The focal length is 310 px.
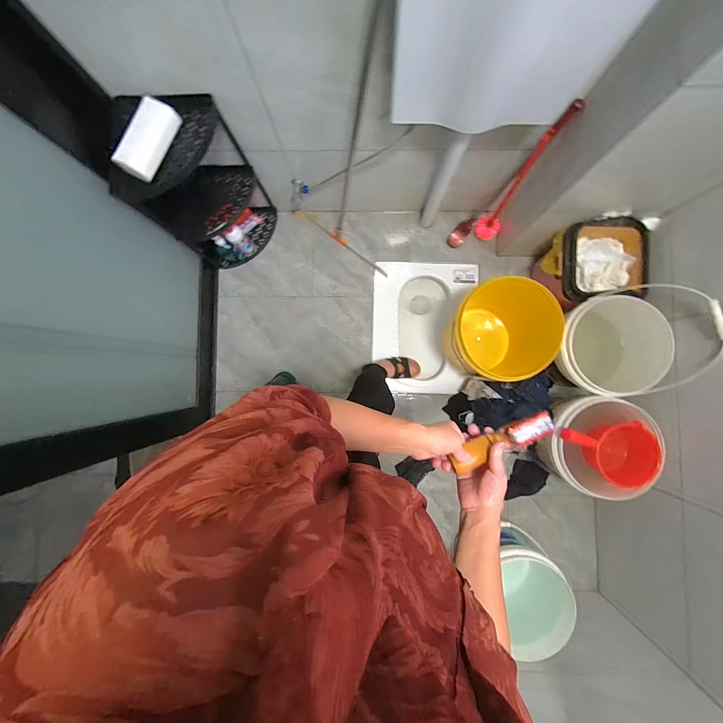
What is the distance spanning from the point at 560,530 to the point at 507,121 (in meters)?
1.371

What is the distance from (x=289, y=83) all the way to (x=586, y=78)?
0.668 m

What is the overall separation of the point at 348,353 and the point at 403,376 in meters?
0.253

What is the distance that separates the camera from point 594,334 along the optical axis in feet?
3.736

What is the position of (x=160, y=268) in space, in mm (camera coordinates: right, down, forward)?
(-627, -289, 957)

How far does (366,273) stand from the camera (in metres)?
1.275

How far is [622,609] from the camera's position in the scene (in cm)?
104.4

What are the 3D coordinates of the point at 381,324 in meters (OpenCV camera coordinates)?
(0.083, -0.152, 1.276)

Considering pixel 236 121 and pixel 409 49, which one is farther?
pixel 236 121

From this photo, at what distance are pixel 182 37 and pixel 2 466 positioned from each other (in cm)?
94.5

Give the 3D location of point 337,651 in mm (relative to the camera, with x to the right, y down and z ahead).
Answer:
(-7, 90, 95)

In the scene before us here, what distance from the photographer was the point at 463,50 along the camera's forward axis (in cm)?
60.7

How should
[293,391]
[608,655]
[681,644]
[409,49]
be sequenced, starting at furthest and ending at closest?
[608,655]
[681,644]
[409,49]
[293,391]

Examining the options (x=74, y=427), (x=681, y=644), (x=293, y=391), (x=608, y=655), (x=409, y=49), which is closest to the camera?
(x=293, y=391)

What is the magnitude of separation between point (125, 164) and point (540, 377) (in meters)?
1.314

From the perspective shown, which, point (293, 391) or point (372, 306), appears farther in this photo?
point (372, 306)

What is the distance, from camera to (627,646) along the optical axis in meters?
0.967

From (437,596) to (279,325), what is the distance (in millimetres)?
1173

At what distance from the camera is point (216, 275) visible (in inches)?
49.78

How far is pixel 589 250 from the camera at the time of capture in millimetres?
991

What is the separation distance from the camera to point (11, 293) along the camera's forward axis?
62.4 centimetres

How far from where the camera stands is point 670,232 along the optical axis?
864mm

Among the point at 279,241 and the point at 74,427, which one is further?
the point at 279,241
